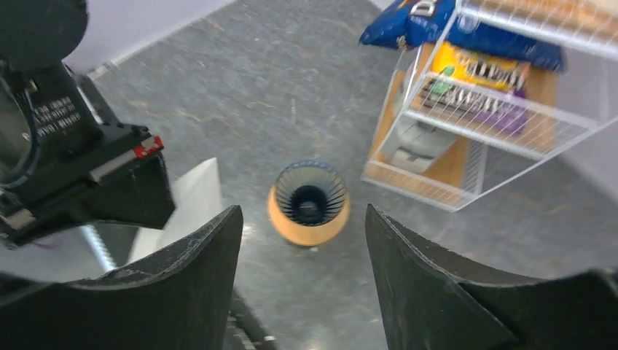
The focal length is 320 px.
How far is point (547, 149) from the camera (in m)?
0.389
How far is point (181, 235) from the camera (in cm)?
27.3
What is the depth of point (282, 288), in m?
0.555
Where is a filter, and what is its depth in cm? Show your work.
Location: (307, 197)
Edges: (294, 163), (321, 242)
Apparent span = √((321 − 294)² + (242 − 163)²) = 83 px
Actual span ≈ 11.9 cm
Depth = focal length × actual span ÷ apparent span = 320 × 11.9 ÷ 83 = 45.9 cm
